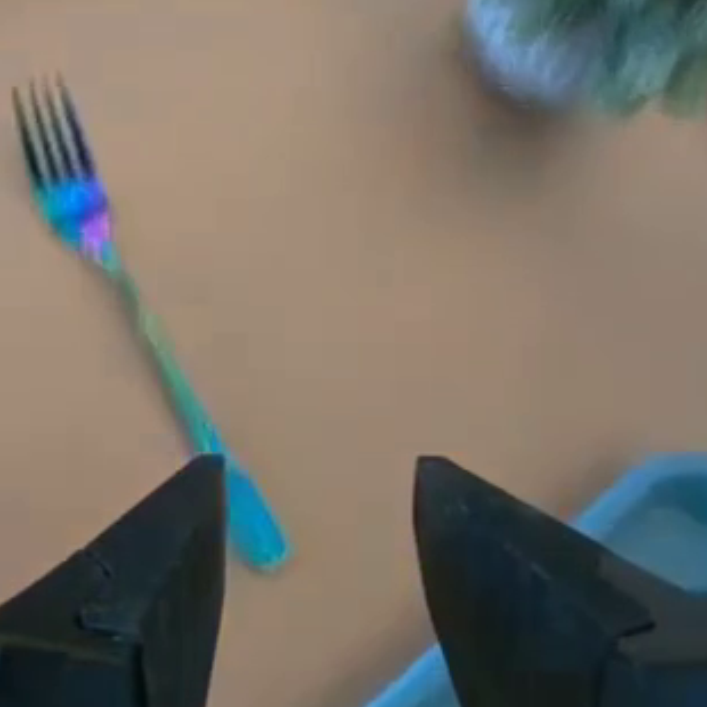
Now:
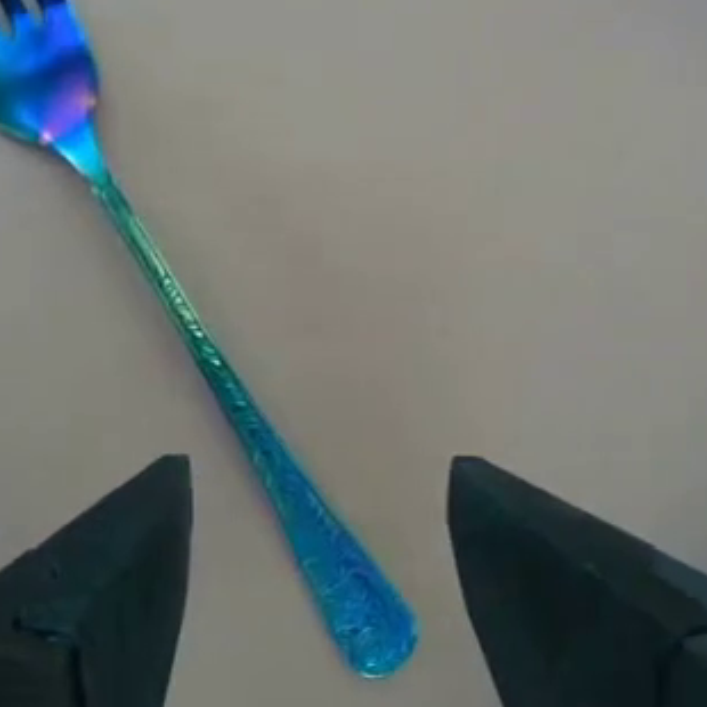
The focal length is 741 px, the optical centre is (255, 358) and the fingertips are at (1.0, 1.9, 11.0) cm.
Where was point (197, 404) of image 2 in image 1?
[156, 407]
